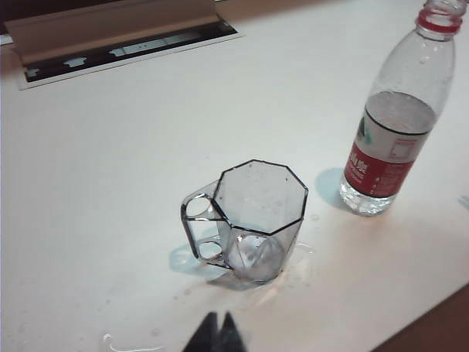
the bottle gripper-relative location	0.139 m to the right, 0.008 m up, 0.234 m forward.
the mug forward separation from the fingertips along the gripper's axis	0.234 m.
